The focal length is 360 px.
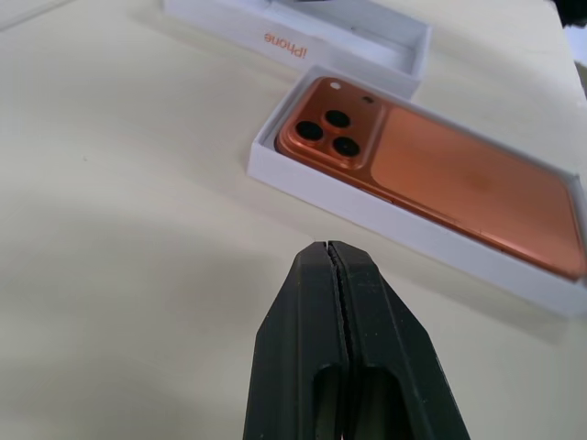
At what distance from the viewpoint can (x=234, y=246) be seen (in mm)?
125

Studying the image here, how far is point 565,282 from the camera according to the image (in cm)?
13.7

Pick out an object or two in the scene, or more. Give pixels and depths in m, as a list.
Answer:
- white box [385,206]: 0.137 m

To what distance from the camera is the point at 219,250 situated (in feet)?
0.40

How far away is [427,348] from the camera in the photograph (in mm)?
62

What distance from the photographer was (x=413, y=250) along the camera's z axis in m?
0.14

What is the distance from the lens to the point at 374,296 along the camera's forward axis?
0.223 ft

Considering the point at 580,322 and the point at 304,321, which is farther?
the point at 580,322

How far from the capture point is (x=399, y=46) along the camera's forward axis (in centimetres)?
25.7

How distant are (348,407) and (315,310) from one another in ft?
0.06

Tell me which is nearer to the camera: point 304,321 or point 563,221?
point 304,321

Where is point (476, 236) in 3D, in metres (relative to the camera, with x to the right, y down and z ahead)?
(0.071, 0.006, 0.139)

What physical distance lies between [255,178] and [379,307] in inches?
3.63

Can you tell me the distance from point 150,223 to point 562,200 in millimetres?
184

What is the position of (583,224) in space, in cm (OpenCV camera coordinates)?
(13.3, 0.1, 16.3)

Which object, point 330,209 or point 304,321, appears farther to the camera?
point 330,209

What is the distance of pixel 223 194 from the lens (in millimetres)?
138

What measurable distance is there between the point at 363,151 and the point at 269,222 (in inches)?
1.98
